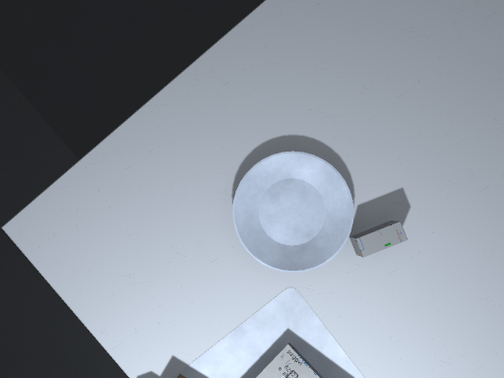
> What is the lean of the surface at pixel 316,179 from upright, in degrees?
64°.
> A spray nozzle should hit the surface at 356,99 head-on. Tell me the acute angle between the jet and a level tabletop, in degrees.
90°.
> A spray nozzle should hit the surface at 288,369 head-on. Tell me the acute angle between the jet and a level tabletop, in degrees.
76°.
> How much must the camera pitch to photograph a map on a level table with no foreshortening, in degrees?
3°.
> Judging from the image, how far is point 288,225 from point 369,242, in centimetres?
12 cm.
